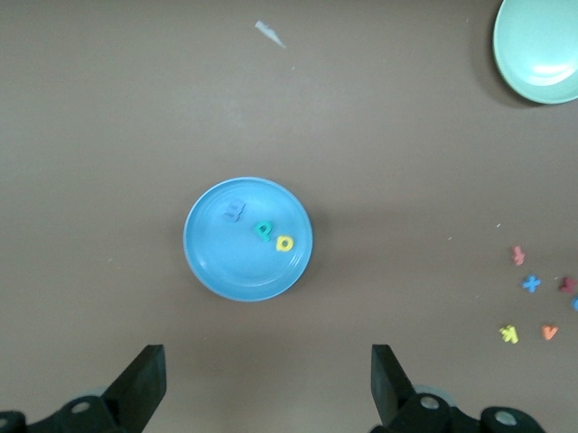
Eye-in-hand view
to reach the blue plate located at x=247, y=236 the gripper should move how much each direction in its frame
Left: 6.0 cm, then up: 0.2 cm, then forward: 39.5 cm
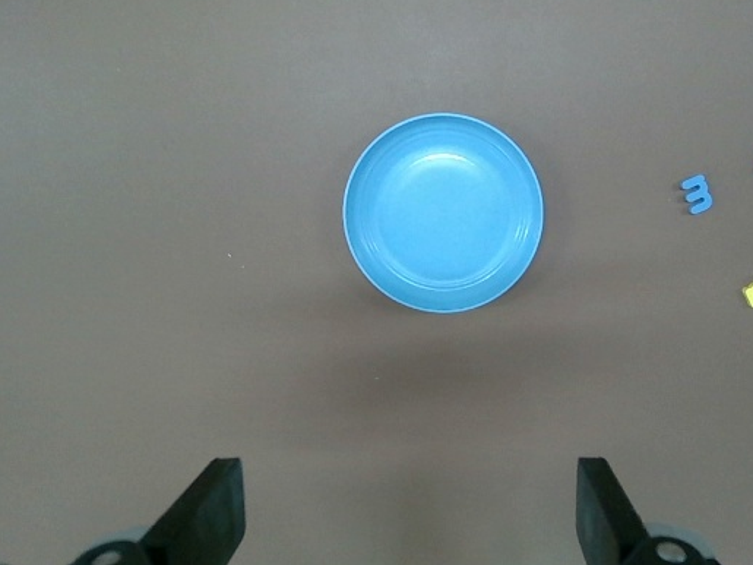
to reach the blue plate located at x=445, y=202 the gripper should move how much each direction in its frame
Right: 0.7 cm, then up: 8.0 cm, then forward: 42.0 cm
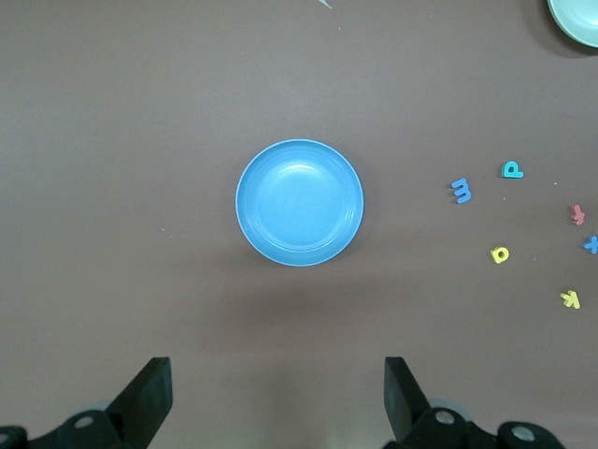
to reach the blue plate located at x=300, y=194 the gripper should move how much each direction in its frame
Right: 0.7 cm, then up: 8.0 cm, then forward: 42.0 cm
